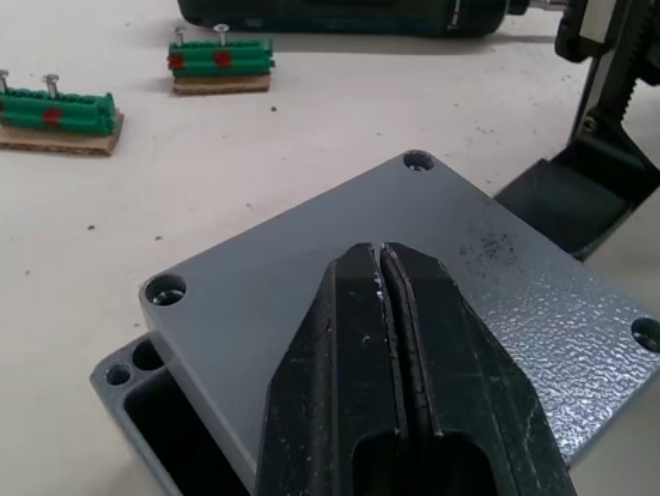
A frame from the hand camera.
### What's the depth of the spot at pixel (370, 41) in this frame?
28.5 cm

### Determine whether the lid at (493, 275) is located at a distance greater than 6 cm from the camera. Yes or no?
yes

### what's the real distance the spot at pixel (404, 351) to the lid at (493, 275)
4.8 cm

### Is the spot at pixel (404, 351) less than 16 cm out from the lens? Yes or no?
yes

### depth of the spot at pixel (13, 286)
16.8 cm

### Along the viewing direction, how far away is the spot at pixel (18, 399)?
14.4 cm

